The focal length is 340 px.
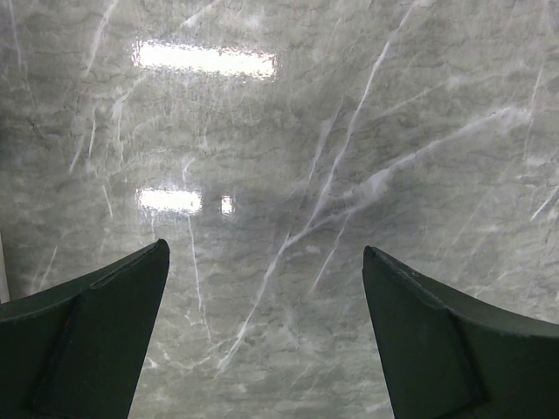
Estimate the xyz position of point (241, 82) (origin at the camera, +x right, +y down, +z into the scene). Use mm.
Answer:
(-20, -69, 183)

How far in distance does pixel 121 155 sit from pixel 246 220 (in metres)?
0.080

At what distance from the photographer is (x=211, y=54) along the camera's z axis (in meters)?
0.178

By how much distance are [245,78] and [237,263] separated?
0.356 ft

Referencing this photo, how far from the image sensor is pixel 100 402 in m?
0.094

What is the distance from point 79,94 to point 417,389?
0.674 feet

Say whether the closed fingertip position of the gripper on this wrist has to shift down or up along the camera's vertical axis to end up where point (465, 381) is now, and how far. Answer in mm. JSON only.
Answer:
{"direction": "down", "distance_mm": 16}

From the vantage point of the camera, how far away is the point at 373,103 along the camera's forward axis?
0.186m

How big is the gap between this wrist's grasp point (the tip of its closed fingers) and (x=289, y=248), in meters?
0.064

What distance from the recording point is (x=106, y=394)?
9.8cm

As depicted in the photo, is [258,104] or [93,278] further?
[258,104]

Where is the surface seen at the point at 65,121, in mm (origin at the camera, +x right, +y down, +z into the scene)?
(-118, -50, 188)

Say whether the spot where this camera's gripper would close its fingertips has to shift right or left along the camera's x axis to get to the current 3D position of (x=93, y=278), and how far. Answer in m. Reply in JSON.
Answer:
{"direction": "left", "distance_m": 0.049}

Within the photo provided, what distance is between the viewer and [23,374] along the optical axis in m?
0.066

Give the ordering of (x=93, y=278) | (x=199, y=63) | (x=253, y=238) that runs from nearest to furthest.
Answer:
1. (x=93, y=278)
2. (x=199, y=63)
3. (x=253, y=238)

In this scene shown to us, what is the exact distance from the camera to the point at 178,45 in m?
0.177

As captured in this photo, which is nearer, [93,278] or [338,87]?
[93,278]

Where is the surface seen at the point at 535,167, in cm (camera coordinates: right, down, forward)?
(15.0, -2.6, 19.7)

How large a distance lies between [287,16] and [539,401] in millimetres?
180

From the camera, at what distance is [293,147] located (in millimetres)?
193

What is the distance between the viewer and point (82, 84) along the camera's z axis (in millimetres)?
182

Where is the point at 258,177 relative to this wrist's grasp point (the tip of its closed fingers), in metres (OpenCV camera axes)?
(-0.006, -0.037, 0.049)

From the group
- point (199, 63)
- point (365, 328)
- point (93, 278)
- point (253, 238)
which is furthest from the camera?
point (365, 328)

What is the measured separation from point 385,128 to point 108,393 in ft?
0.570

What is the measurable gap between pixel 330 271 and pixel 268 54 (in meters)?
0.132

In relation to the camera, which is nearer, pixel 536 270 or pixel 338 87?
pixel 338 87

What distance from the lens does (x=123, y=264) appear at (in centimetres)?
11.5
